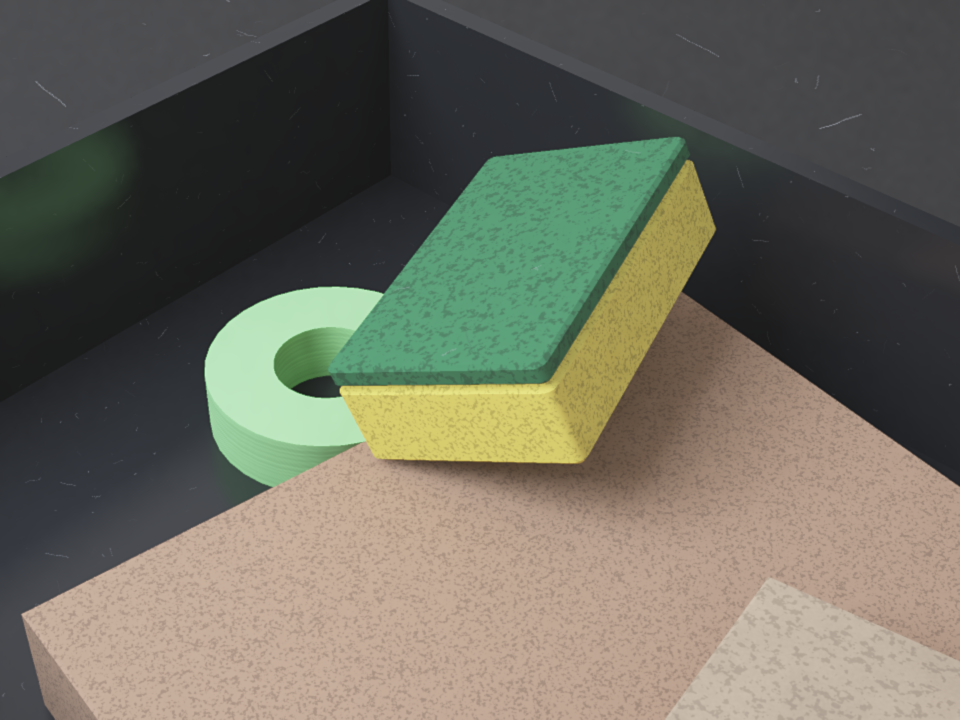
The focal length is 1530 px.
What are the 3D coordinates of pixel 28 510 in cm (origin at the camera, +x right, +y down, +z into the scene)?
(-12.4, 4.1, 42.1)

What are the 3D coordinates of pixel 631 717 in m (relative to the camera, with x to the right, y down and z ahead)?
(0.033, 0.077, 0.331)

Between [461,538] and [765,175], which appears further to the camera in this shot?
[765,175]

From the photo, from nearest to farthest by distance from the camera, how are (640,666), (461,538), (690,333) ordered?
(640,666) < (461,538) < (690,333)

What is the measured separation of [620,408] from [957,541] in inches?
3.60

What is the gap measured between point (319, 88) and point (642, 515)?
201 millimetres

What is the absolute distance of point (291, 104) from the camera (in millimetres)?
495

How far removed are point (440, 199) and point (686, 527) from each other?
0.203m

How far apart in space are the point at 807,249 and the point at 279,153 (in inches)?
6.88

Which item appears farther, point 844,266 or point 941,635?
point 844,266

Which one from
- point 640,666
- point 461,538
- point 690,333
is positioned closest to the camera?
point 640,666

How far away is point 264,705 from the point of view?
33.1 centimetres

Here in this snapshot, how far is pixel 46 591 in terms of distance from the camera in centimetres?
39.9

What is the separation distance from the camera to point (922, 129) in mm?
591

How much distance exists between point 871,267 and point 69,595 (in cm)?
23.1

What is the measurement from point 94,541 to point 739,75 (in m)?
0.337

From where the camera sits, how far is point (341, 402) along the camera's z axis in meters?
0.430

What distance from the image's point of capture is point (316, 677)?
33.7 cm

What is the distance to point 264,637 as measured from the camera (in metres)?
0.345

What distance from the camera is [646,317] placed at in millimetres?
381

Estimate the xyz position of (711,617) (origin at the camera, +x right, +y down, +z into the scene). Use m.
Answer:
(0.053, 0.059, 0.353)

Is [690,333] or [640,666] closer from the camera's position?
[640,666]

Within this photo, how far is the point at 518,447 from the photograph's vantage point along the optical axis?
14.20 inches
